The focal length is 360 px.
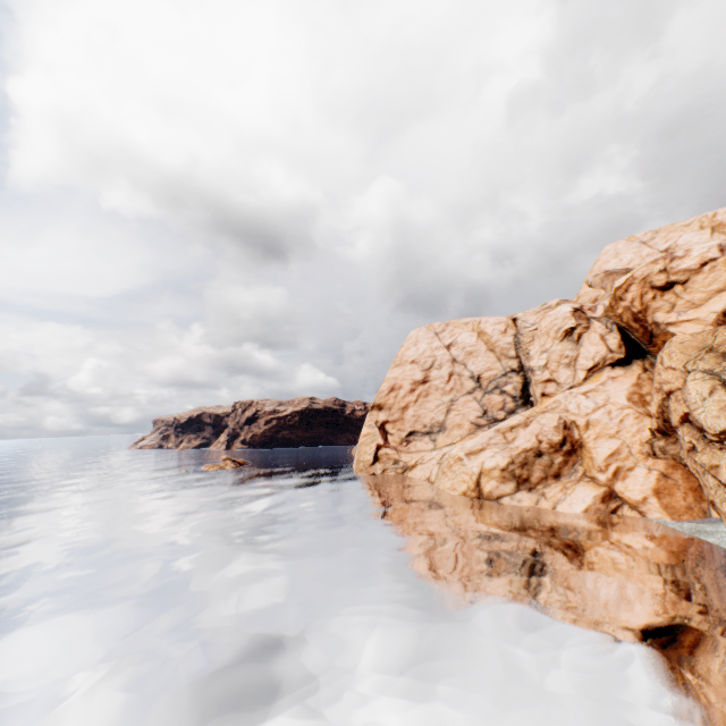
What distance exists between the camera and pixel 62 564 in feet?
76.6

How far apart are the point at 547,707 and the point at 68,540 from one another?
33406mm

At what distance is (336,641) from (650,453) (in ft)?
104

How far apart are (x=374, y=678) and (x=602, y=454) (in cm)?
3060

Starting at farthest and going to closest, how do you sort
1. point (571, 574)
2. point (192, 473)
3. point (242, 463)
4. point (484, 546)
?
point (242, 463), point (192, 473), point (484, 546), point (571, 574)

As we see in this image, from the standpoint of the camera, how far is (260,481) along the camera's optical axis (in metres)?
52.0

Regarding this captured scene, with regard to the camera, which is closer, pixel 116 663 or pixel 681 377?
pixel 116 663

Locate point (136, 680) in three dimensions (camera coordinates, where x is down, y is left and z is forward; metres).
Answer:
(10.93, 7.80, 12.52)

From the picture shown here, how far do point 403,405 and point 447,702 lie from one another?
56147mm

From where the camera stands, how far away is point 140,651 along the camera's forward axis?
46.1 feet

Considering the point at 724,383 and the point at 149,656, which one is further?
the point at 724,383

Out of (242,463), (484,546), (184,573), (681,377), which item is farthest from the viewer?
(242,463)

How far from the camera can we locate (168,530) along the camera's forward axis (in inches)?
1174

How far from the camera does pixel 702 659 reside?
41.0ft

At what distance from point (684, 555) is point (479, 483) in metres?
17.7

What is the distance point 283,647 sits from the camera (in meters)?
14.0

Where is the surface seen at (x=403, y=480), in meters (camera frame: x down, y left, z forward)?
(15.77, -5.41, 48.75)

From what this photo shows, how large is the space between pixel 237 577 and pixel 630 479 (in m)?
31.6

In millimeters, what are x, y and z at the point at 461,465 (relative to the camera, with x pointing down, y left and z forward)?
(11463, -10956, 40531)

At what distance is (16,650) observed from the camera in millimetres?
14359

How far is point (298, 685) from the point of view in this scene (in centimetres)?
1193

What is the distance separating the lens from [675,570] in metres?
19.3

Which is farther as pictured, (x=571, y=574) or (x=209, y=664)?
(x=571, y=574)
